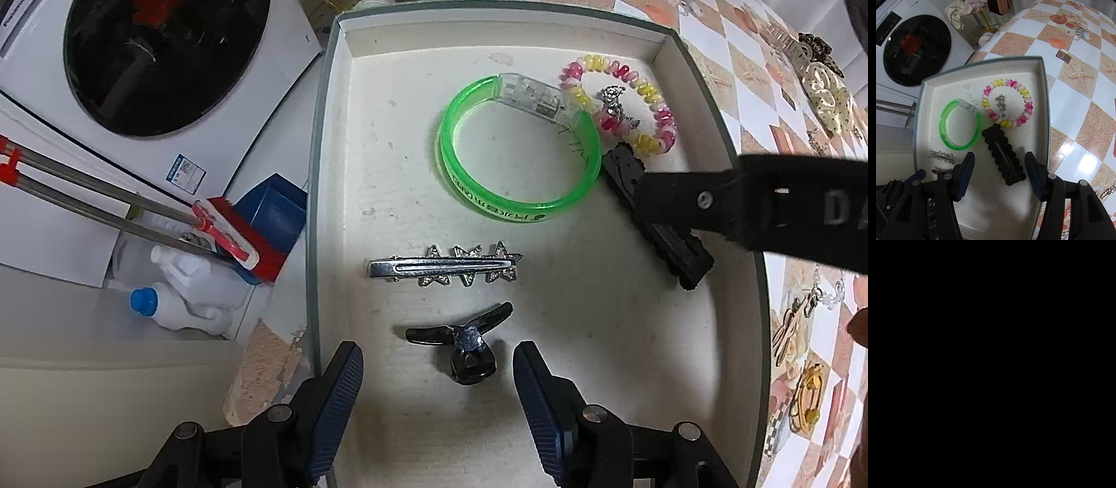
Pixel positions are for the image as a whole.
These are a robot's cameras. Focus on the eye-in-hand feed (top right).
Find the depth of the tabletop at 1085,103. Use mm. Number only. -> 122
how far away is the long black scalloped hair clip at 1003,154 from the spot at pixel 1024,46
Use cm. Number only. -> 17.6
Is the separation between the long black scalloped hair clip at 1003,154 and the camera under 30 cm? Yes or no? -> yes
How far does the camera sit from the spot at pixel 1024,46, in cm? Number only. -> 16.3
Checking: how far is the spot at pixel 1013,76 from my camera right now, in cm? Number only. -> 15.4
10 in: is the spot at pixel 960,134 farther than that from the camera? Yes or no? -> no
